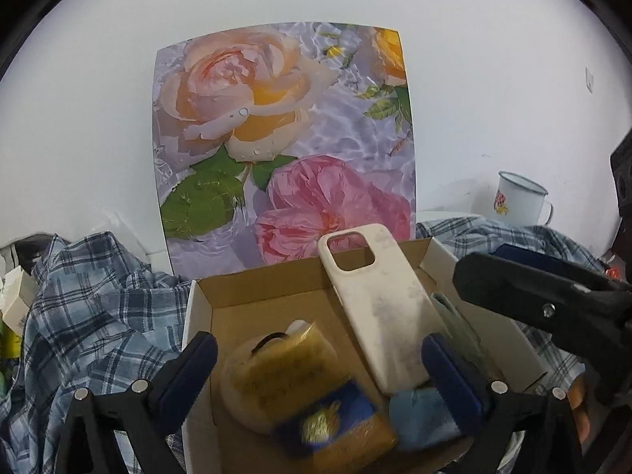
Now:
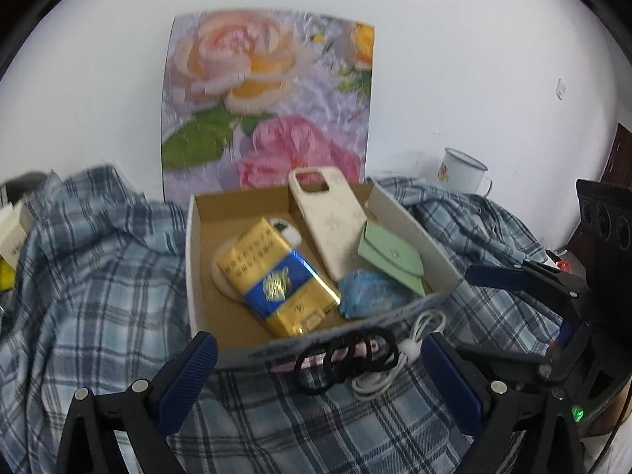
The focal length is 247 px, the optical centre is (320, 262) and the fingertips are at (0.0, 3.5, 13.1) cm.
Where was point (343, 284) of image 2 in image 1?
[397, 405]
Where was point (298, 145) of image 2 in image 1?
[329, 195]
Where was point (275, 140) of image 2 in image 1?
[298, 192]
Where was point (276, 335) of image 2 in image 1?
out of view
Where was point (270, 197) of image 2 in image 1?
[297, 273]
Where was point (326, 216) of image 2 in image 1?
[372, 302]
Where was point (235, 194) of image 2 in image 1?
[250, 273]
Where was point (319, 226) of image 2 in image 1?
[363, 319]
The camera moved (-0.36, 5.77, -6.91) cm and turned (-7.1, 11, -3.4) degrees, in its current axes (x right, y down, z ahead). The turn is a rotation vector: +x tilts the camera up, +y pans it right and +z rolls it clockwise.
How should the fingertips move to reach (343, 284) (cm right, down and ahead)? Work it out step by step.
Same point in image 1: (397, 405)
Lens distortion: too large to triangulate
Depth by eye: about 21.7 cm
Right of the camera = (x - centre x) * depth / focal length = (343 - 320) * 21.7 / 247 = 2.0 cm
Down from the camera = (y - centre y) * depth / focal length = (284 - 262) * 21.7 / 247 = 1.9 cm
Offset = (right, down, depth) - fingertips = (2.0, 1.9, 21.7) - (0.0, 3.5, 13.1) = (2.0, -1.6, 8.6) cm
Between the fingers? no
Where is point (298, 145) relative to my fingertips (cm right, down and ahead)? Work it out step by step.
Same point in image 1: (329, 195)
Lens distortion: too large to triangulate
Depth by eye: about 31.3 cm
Right of the camera: about -3.0 cm
Down from the camera: about -16.1 cm
Offset = (right, down, depth) - fingertips = (-3.0, -16.1, 31.3) - (0.0, 3.5, 13.1) = (-3.0, -19.6, 18.2) cm
Between the fingers? no
